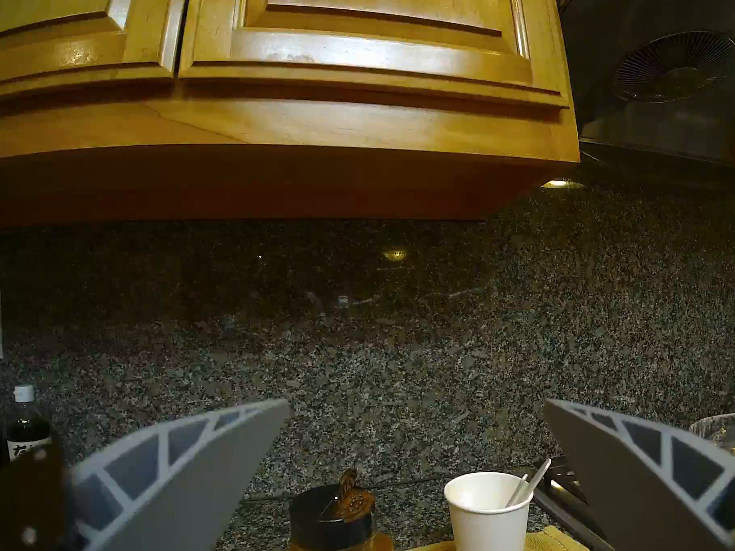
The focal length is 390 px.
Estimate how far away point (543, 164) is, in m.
0.448
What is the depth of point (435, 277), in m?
0.690
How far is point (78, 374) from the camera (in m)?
0.545
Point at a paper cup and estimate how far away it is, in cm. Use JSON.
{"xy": [488, 528], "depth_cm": 34.1}
